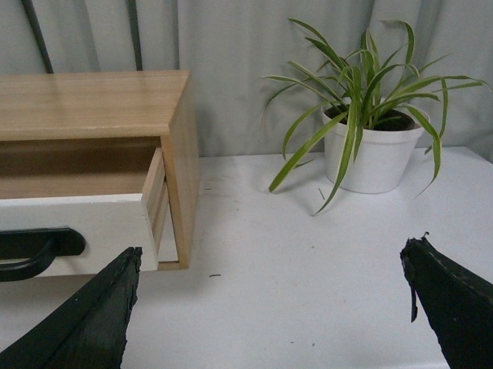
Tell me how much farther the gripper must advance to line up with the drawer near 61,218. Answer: roughly 125 mm
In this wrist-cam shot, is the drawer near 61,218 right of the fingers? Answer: no
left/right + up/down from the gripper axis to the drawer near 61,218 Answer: left 142 mm, then down 84 mm
